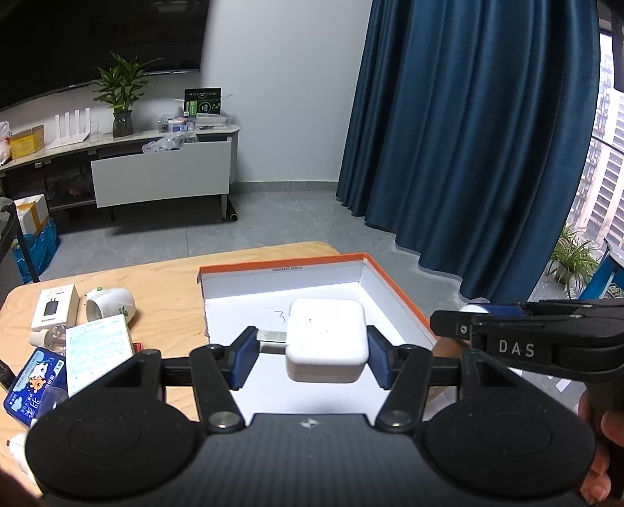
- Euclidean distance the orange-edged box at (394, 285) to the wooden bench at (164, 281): 306 mm
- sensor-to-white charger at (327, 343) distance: 123 mm
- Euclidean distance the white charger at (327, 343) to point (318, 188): 1840 mm
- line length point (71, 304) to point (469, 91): 1329 mm
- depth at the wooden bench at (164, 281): 369 mm
